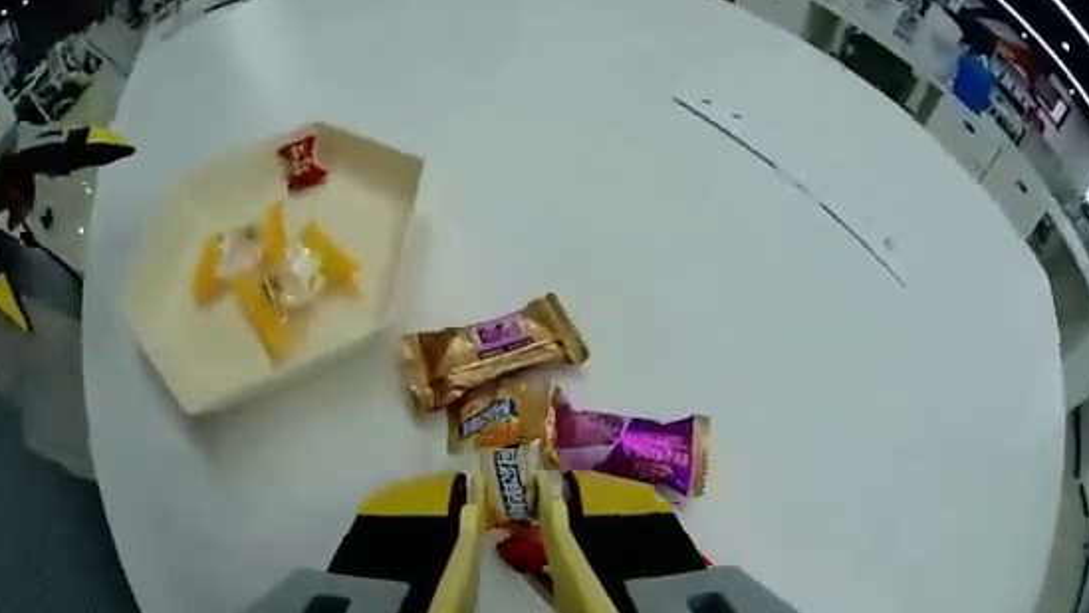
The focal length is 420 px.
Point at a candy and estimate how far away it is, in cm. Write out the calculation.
Location: (455, 360)
Opposite edges: (404, 377), (571, 325)
Size in the image = √((571 - 404)² + (377 - 325)²) = 175 px
Actual size ≈ 8.5 cm
Distance from the camera = focal length × actual size / size in the image = 420 × 8.5 / 175 = 20.4 cm
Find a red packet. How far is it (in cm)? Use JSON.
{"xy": [304, 171], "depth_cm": 26.4}
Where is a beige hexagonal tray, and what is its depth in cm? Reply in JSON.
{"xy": [207, 358], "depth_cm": 19.1}
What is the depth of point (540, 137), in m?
0.320
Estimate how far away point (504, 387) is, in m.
0.188
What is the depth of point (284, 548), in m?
0.145
